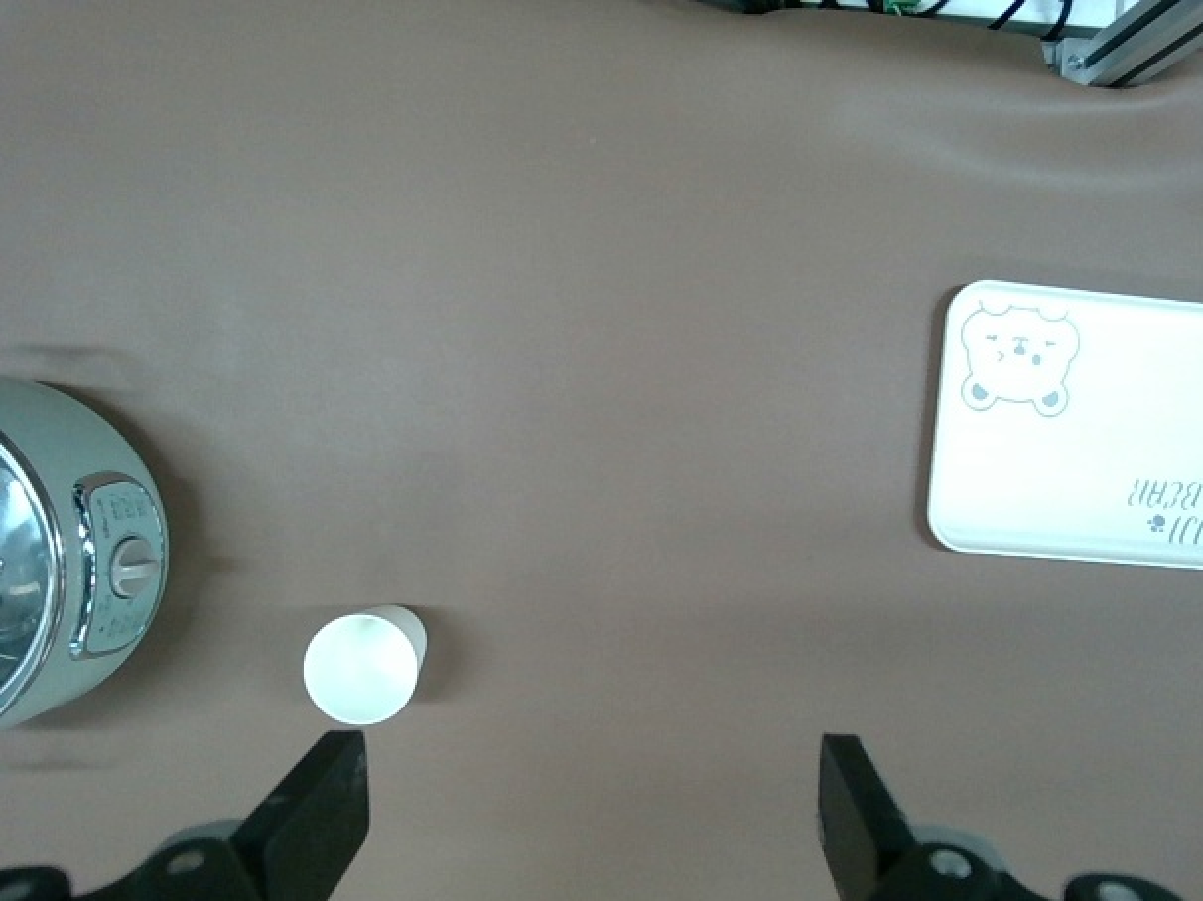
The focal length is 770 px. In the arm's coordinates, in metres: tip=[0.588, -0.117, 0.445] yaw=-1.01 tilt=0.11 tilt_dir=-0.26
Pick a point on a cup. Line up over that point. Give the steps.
Cup: at (364, 659)
Going straight down, the gripper lands at: (586, 555)
Offset right in the picture ≈ -0.152 m
Offset up in the picture ≈ -0.060 m
Picture right, in the arm's axes = (cos(yaw), sin(yaw)) = (cos(-1.01), sin(-1.01)) = (0.532, -0.847)
Picture up, in the arm's axes = (-sin(yaw), cos(yaw)) = (0.847, 0.532)
Move = offset right · picture right + offset up · picture up = -0.152 · (0.532, -0.847) + (-0.060) · (0.847, 0.532) = (-0.132, 0.097) m
Goal = tip + move = (0.588, -0.117) + (-0.132, 0.097) = (0.456, -0.020) m
Distance to move = √((-0.132)² + 0.097²) = 0.164 m
Lined up before the move (within 0.02 m)? 0.164 ≥ 0.02, so no
